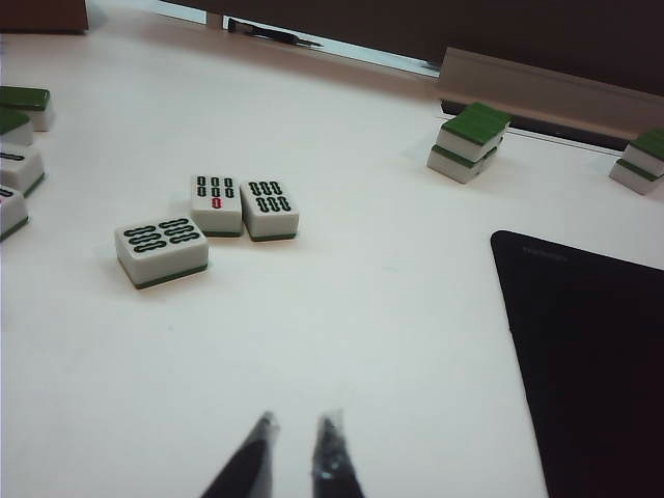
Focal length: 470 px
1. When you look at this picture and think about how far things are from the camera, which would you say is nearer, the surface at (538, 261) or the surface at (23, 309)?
Looks like the surface at (23, 309).
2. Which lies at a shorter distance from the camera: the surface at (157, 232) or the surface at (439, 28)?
The closer one is the surface at (157, 232).
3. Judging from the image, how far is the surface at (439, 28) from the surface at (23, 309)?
Looks like 59.7 centimetres.
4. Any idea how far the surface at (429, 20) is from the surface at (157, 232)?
Approximately 51.7 centimetres.
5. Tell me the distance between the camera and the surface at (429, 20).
The surface at (429, 20) sits about 63.6 centimetres away.
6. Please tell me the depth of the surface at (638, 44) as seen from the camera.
Around 63.5 centimetres.
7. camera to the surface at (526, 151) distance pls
Roughly 56.0 centimetres from the viewpoint.
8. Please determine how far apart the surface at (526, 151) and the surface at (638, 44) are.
My estimate is 25.4 centimetres.
